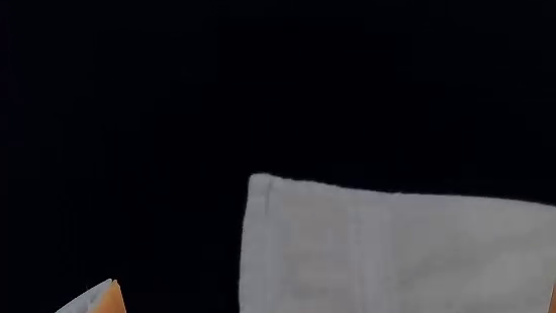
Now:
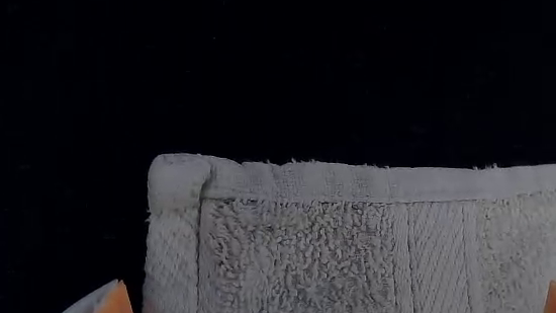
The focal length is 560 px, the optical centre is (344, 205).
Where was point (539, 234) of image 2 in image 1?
[425, 220]
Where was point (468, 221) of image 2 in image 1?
[384, 211]
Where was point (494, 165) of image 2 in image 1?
[400, 191]
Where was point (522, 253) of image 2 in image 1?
[414, 227]
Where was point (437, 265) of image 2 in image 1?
[368, 226]
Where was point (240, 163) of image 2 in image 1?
[284, 182]
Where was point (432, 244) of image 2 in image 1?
[365, 218]
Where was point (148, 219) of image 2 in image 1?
[247, 197]
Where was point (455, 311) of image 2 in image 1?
[377, 244]
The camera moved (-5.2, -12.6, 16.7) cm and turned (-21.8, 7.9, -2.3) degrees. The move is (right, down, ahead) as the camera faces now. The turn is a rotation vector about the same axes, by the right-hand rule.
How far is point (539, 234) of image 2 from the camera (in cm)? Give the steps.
Match in image 1: (425, 220)
Lens distortion: too large to triangulate
Depth ≈ 15.6 cm
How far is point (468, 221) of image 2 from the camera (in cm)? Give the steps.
Match in image 1: (384, 211)
Lens distortion: small
Without the rotation = (384, 211) rotated by (21.8, -7.9, 2.3) degrees = (310, -12)
Parallax in y = -12 - 221 = -233 px
Pixels from centre = -12 - 205 = -217 px
Depth = (focal length × move down - pixels from centre × move ahead) / parallax = (560 × (-12.6) - (-217) × 16.7) / (-233) = (-7056 - (-3623.9)) / (-233) = -3432.1 / (-233) = 14.7 cm
